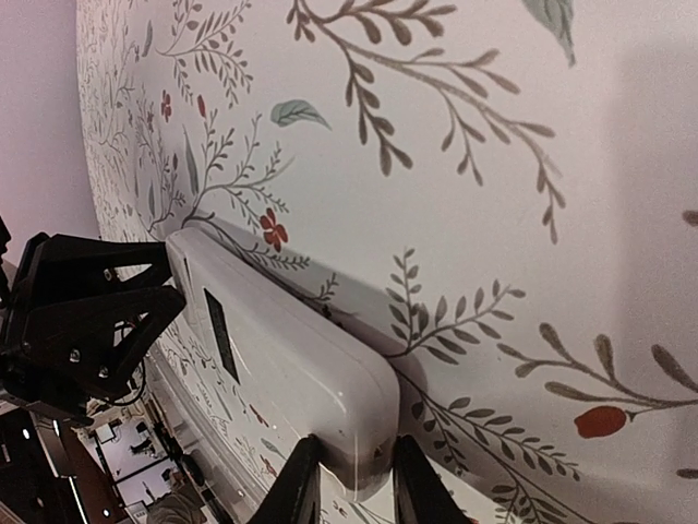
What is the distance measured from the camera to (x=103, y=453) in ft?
10.933

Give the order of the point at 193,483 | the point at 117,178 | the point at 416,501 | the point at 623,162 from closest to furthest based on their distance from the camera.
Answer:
1. the point at 623,162
2. the point at 416,501
3. the point at 117,178
4. the point at 193,483

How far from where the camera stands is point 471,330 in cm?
7.2

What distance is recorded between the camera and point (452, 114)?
2.38 inches

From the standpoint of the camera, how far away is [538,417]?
65mm

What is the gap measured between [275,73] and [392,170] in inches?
1.84

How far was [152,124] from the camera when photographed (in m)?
0.183

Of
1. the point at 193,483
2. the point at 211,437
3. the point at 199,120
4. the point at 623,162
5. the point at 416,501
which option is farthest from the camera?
the point at 193,483

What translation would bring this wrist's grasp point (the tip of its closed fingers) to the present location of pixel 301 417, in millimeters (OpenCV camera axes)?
(-15, -10, 1)

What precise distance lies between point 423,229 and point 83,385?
0.185m

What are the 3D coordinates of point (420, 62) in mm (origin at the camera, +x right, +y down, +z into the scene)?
(13, -36, 61)

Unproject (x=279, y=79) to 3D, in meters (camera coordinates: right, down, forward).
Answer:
(-0.019, -0.049, 0.091)

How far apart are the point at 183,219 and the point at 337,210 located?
123mm

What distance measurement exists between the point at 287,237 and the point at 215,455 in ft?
1.195

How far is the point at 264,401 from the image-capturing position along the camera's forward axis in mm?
115

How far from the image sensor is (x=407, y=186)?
0.073 metres

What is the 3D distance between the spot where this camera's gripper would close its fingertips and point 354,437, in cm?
2.2

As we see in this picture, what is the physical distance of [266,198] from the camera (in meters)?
0.113

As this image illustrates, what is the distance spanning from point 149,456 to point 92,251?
435.4cm

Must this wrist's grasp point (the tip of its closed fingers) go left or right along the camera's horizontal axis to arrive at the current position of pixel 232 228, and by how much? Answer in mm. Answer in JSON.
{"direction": "left", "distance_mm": 47}

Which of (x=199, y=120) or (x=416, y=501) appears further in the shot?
(x=199, y=120)

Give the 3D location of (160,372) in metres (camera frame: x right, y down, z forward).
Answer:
(-0.261, 0.154, 0.451)

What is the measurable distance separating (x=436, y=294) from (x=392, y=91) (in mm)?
42

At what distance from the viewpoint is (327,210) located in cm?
9.3

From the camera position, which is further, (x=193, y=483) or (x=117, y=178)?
(x=193, y=483)

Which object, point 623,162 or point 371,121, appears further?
point 371,121

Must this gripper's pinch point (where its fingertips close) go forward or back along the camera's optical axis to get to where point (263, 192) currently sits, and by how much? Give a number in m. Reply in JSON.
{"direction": "forward", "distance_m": 0.020}
